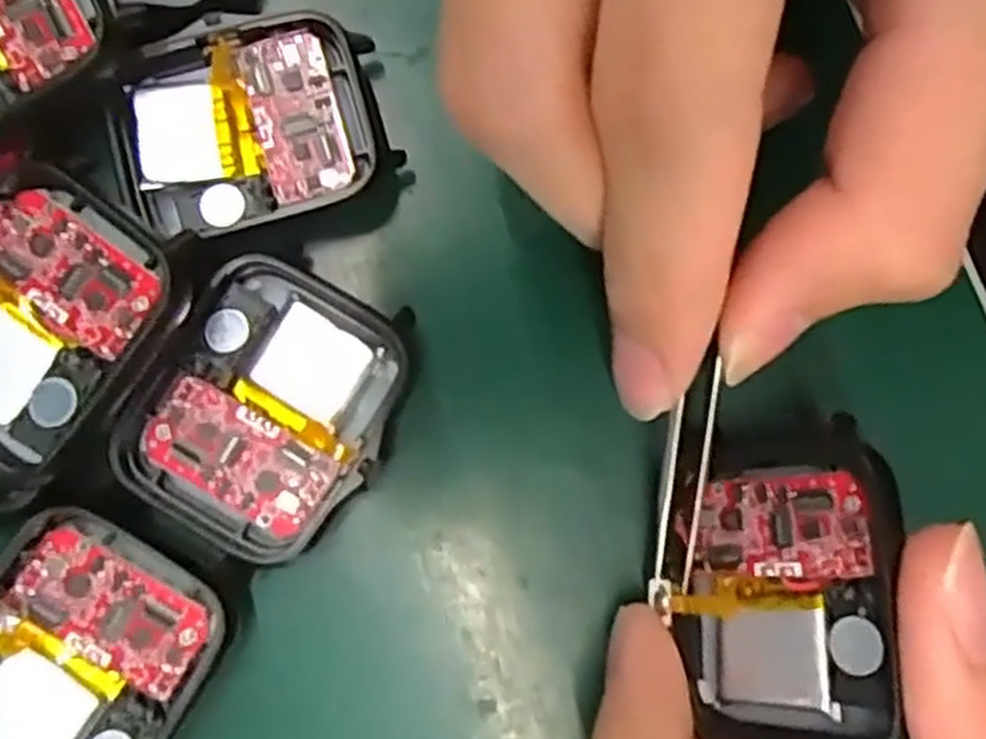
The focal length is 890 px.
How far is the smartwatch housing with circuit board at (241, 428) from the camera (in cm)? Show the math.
Edges: (346, 293), (182, 531)
True size ≈ 4.6 cm
Size in the image = sqrt((346 - 182)^2 + (531 - 293)^2) = 289 px
Depth = focal length * true size / size in the image = 890 * 4.6 / 289 = 14.2 cm
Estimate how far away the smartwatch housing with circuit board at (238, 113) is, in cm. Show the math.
Edges: (115, 161), (371, 89)
True size ≈ 4.6 cm
Size in the image = sqrt((371 - 115)^2 + (161 - 89)^2) = 266 px
Depth = focal length * true size / size in the image = 890 * 4.6 / 266 = 15.4 cm
